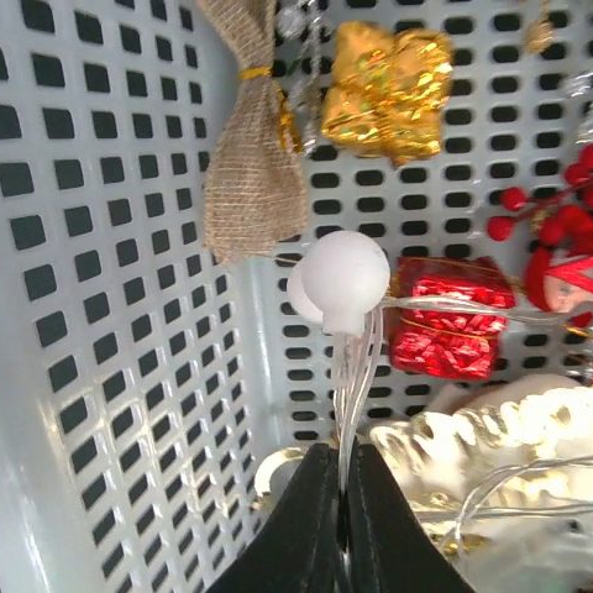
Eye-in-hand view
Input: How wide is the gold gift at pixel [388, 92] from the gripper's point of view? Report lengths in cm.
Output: ~3.2 centimetres
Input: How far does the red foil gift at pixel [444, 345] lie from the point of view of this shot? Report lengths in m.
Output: ~0.159 metres
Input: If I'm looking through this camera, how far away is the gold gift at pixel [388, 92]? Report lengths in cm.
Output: ~13.4 centimetres
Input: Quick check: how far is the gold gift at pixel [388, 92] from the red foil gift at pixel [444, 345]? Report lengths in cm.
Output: ~7.9 centimetres
